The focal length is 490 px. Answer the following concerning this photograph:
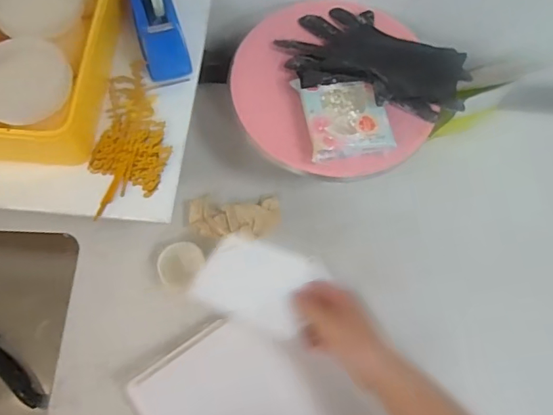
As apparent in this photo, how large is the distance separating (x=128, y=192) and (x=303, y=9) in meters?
0.39

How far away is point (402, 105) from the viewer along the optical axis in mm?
675

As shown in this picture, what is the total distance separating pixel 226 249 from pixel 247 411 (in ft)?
0.62

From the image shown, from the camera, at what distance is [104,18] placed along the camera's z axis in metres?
0.62

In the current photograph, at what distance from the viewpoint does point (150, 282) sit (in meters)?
0.69

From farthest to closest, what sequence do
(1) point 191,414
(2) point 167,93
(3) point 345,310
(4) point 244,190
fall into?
(4) point 244,190
(2) point 167,93
(1) point 191,414
(3) point 345,310

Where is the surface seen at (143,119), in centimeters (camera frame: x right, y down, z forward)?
(-17.5, -11.6, 63.9)

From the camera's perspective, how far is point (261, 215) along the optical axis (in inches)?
29.39

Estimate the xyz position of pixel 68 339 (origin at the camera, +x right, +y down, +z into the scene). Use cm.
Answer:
(-28.9, 18.3, 67.5)

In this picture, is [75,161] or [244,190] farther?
[244,190]

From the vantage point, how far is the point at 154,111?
25.30 inches

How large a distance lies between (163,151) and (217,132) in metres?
0.19

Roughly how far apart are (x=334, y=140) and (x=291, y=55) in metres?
0.15

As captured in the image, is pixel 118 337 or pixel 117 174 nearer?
pixel 117 174

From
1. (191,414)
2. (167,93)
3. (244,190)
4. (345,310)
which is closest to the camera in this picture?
(345,310)

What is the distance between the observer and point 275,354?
0.57m

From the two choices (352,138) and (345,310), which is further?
(352,138)

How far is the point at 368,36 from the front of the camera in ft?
2.31

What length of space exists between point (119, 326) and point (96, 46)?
1.213 ft

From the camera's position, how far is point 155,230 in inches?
28.02

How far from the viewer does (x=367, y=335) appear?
50.2 cm

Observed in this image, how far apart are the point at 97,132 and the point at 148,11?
166 millimetres

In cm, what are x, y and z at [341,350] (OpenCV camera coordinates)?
(6.8, 15.0, 50.9)
